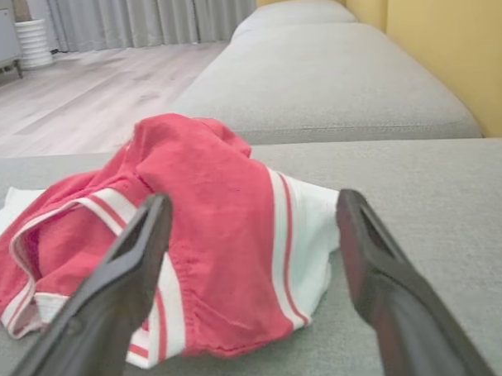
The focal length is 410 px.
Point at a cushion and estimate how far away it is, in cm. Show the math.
Location: (304, 83)
Endpoints: (189, 87), (435, 79)
Apparent size = √((435 − 189)² + (87 − 79)²) = 246 px
Actual size ≈ 49.4 cm
Depth = focal length × actual size / apparent size = 410 × 49.4 / 246 = 82.3 cm
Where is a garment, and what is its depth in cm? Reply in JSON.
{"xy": [253, 240], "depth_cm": 22.1}
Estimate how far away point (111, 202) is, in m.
0.23
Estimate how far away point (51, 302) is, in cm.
20.9
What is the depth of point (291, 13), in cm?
200.5
